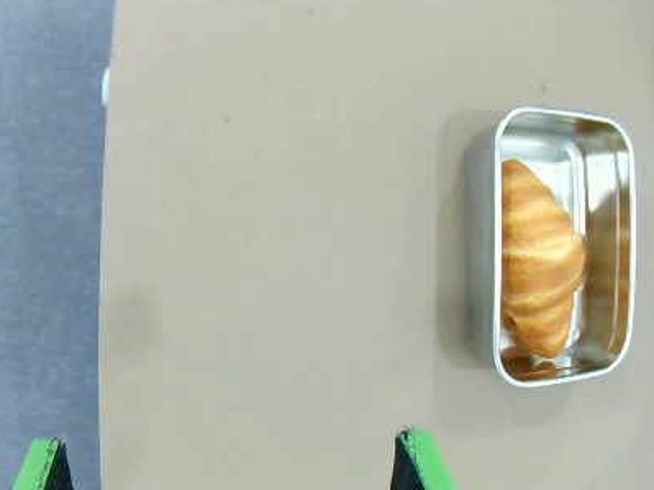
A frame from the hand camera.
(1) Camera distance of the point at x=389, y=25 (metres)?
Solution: ~0.404m.
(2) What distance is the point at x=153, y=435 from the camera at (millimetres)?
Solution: ~371mm.
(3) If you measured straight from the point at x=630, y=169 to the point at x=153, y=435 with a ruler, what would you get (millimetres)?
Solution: ~393mm.
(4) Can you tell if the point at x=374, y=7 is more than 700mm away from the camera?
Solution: No.
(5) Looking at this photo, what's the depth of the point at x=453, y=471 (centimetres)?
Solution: ~43.5cm.
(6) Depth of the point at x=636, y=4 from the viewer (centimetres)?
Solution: ~47.0cm.
